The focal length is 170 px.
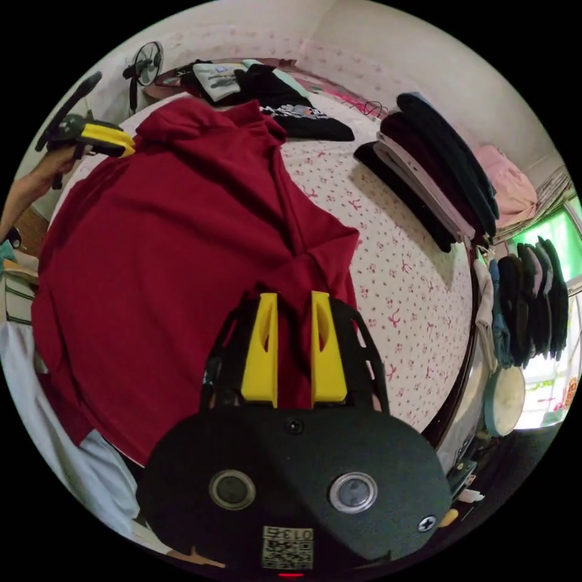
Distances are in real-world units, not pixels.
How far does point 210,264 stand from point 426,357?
37.5 centimetres

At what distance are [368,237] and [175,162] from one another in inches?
13.39

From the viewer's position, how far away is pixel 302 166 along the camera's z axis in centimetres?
25.1

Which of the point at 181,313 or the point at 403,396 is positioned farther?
the point at 403,396

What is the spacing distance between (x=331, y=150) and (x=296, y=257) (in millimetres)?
312

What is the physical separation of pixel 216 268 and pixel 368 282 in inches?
8.08

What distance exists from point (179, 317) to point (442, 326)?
45.2 cm

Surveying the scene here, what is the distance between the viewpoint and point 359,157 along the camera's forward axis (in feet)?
0.995

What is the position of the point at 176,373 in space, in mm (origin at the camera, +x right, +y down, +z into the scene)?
(-115, 78, 134)

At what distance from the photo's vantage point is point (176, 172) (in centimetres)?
17.6

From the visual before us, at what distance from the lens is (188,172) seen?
0.594ft

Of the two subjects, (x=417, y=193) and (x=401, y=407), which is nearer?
(x=401, y=407)

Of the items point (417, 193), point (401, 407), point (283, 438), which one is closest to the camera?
point (283, 438)

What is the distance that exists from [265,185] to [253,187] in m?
0.017

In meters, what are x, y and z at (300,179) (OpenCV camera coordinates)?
(0.013, -0.192, 0.243)

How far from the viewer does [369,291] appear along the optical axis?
0.758 ft

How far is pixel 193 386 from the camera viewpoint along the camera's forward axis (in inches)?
5.39

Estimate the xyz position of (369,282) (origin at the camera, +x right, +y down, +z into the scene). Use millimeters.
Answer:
(114, -19, 235)

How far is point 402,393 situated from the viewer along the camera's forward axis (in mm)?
213

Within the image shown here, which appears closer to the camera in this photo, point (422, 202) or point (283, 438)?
point (283, 438)

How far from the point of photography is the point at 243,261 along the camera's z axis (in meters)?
0.176

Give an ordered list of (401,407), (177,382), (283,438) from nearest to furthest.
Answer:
(283,438) < (177,382) < (401,407)

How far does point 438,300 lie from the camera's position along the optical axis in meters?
0.282
